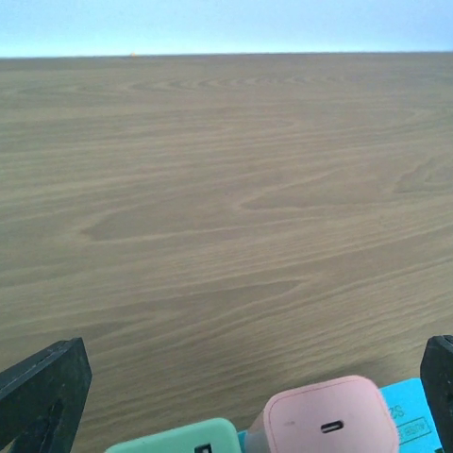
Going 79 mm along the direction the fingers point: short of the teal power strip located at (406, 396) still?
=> No.
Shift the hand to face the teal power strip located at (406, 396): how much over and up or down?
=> Right by 71 mm and down by 72 mm.
